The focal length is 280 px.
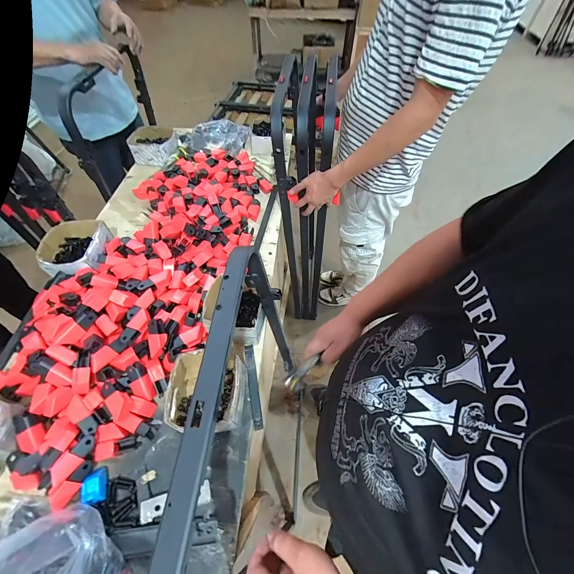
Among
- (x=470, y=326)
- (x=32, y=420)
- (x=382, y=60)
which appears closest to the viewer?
(x=470, y=326)

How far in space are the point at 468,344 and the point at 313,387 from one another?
115.2 centimetres

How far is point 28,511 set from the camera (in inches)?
19.13

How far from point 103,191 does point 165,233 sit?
44.2cm

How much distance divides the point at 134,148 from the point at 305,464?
5.055ft

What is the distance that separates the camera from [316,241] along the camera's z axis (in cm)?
117.6

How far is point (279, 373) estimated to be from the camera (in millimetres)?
1393

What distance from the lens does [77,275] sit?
73.9 cm

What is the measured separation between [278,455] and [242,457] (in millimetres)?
759

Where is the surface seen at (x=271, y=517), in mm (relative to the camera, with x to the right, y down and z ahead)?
(-60, 905, 1088)

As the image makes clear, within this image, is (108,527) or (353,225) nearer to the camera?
(108,527)

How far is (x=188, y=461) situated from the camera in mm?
283

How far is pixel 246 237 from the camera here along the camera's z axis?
88.2cm

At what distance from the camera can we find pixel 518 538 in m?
0.15

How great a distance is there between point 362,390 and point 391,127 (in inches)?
22.87

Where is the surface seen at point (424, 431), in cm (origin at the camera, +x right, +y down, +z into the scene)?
(11.7, 12.2, 23.5)

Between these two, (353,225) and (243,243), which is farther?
(353,225)

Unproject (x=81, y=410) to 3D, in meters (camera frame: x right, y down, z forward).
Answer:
(-0.408, 0.244, 0.550)

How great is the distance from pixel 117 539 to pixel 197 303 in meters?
0.46

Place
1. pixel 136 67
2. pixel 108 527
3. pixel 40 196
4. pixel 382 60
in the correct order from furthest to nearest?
pixel 136 67
pixel 40 196
pixel 108 527
pixel 382 60

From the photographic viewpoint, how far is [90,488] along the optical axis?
0.50 metres

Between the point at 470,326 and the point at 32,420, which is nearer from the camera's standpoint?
the point at 470,326

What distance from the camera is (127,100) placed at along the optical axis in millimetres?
1522
